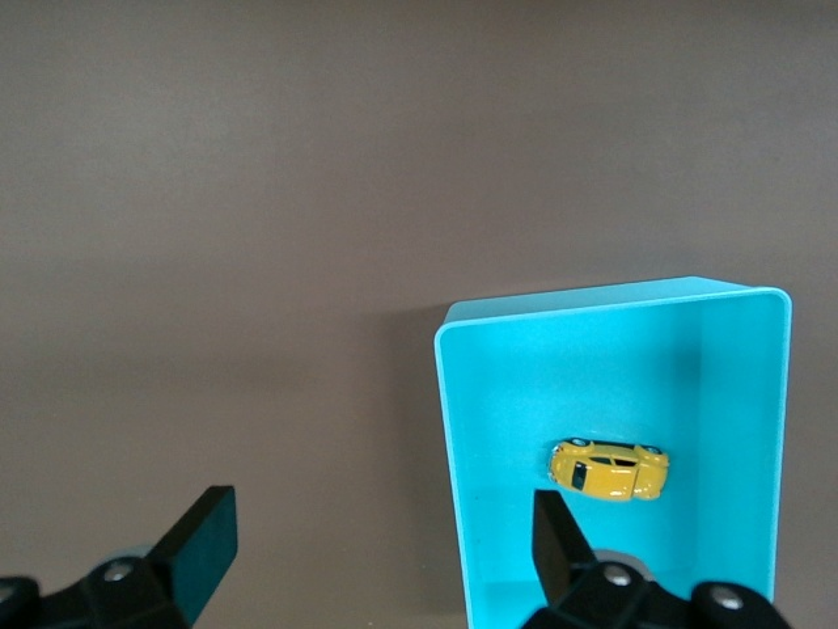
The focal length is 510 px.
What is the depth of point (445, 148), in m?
0.415
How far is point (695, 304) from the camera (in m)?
0.437
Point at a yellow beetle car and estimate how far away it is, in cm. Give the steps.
Pixel: (606, 471)
Edges: (549, 464), (665, 476)
Span in the image = √((665 - 549)² + (476 - 464)²) = 117 px
True span ≈ 10.3 cm
Distance = focal length × true span / span in the image = 510 × 10.3 / 117 = 44.9 cm
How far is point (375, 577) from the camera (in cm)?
52.3
